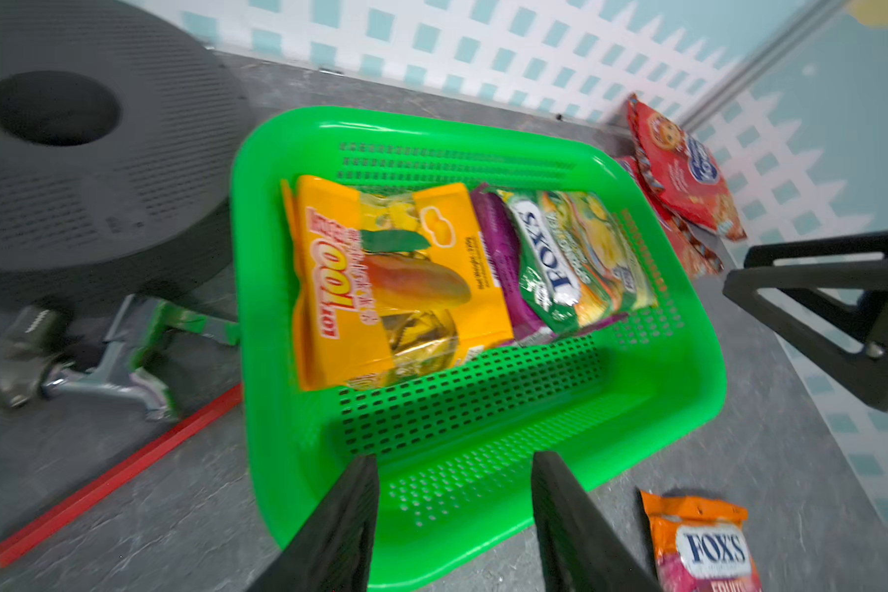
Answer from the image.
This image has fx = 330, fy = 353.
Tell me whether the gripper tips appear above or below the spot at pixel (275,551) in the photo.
The gripper tips appear above the spot at pixel (275,551) in the photo.
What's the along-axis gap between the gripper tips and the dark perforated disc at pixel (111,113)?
Still 7.4 inches.
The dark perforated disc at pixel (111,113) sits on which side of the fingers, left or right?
Confirmed: left.
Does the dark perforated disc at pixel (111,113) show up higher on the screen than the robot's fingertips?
Yes.
